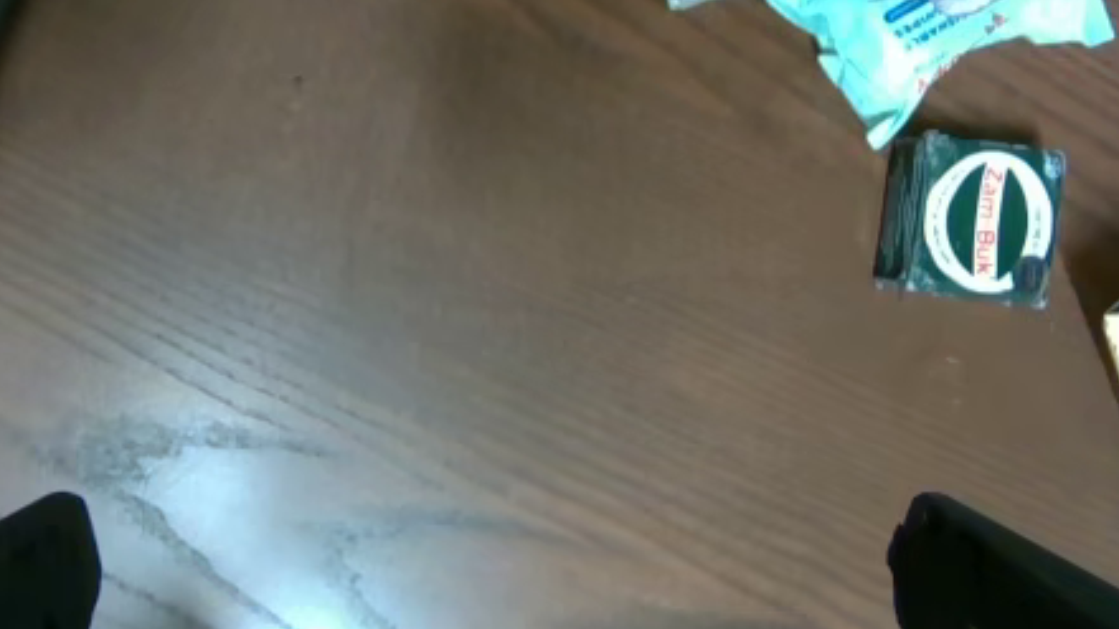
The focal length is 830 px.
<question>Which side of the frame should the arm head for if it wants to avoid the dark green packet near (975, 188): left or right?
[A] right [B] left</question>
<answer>[B]</answer>
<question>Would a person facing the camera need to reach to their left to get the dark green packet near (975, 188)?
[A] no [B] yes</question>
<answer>[B]</answer>
